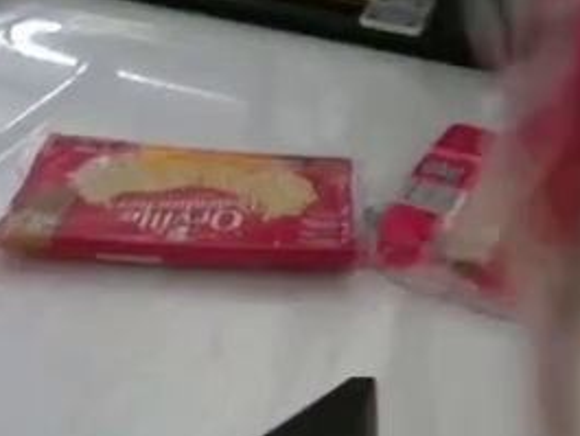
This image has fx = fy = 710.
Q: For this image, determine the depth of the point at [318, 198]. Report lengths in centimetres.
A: 36.9 centimetres
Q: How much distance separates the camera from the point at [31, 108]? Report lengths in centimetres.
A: 46.4 centimetres
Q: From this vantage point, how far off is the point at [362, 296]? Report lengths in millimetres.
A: 326 millimetres
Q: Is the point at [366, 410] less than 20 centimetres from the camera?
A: yes
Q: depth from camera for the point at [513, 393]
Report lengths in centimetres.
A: 27.4 centimetres
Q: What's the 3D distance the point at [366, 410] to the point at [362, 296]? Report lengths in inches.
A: 9.2 inches
